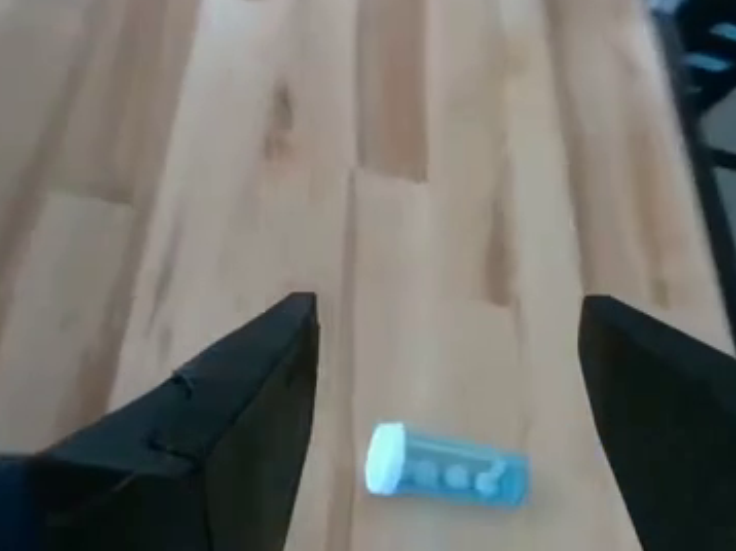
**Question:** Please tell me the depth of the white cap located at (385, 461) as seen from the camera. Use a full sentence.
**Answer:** The depth of the white cap located at (385, 461) is 26.7 cm.

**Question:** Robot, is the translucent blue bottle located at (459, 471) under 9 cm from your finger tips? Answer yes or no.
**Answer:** no

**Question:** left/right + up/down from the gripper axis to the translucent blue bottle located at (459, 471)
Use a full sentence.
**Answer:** The sideways and vertical offset from the gripper's axis to the translucent blue bottle located at (459, 471) is 1.3 cm to the right and 13.9 cm down.

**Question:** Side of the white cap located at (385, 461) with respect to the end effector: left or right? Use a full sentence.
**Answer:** The lateral correction needed for the white cap located at (385, 461) is to the left.

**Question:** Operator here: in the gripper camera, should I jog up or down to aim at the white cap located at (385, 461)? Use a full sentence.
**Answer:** In my own camera frame, to point at the white cap located at (385, 461) I have to go down.

